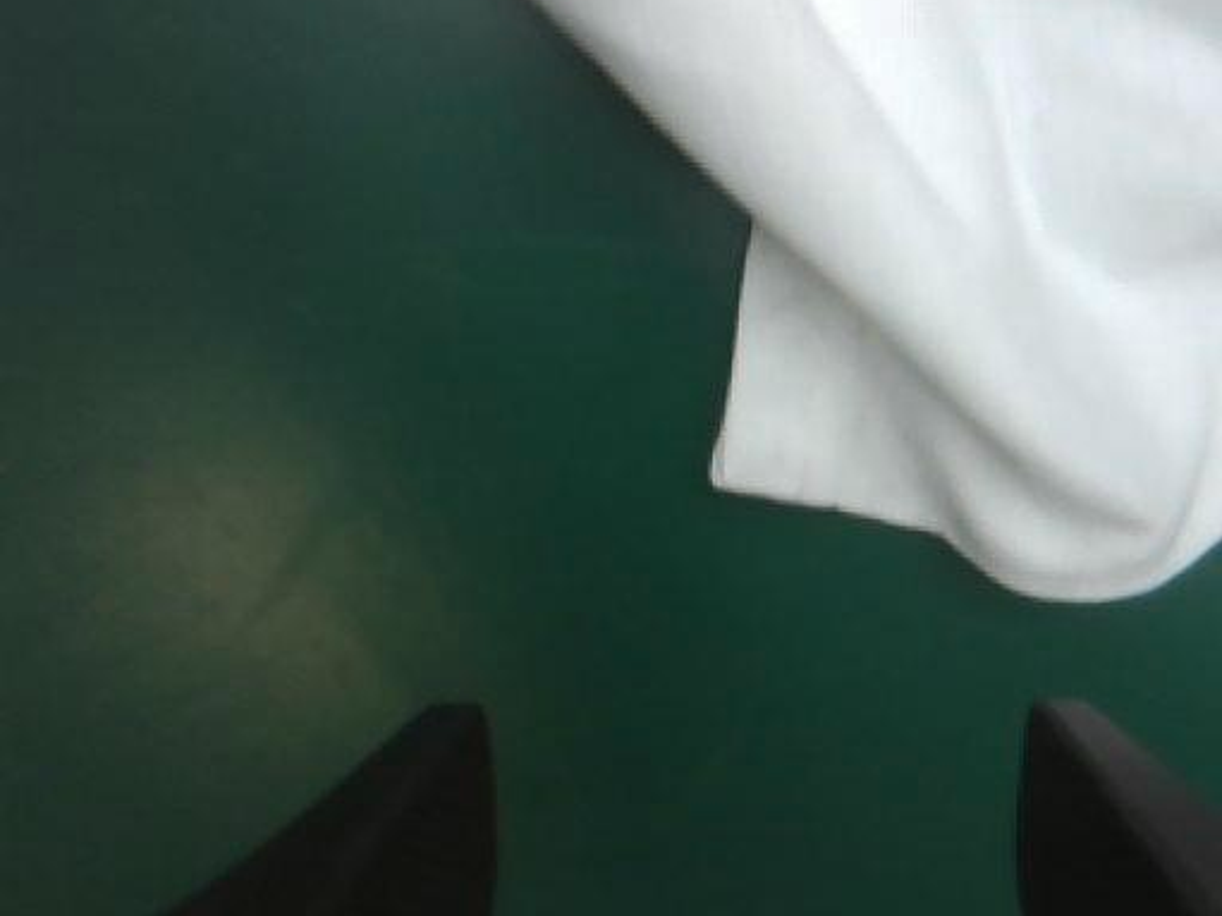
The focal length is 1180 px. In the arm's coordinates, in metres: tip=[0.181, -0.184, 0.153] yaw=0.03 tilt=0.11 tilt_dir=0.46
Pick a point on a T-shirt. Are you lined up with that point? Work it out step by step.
T-shirt: pixel (1103, 223)
Spot straight below the gripper: (716, 525)
Error right in the picture ≈ 0.060 m
Error up in the picture ≈ 0.046 m
Picture right, in the arm's axes = (cos(yaw), sin(yaw)) = (cos(0.03), sin(0.03)) = (1.000, 0.030)
Picture up, in the arm's axes = (-sin(yaw), cos(yaw)) = (-0.030, 1.000)
Move = error right * picture right + error up * picture up = 0.060 * (1.000, 0.030) + 0.046 * (-0.030, 1.000) = (0.059, 0.048) m
Goal = tip + move = (0.181, -0.184) + (0.059, 0.048) = (0.240, -0.136) m
Length of the move = sqrt(0.059^2 + 0.048^2) = 0.076 m
Lined up (within 0.02 m)? 0.076 >= 0.02, so no
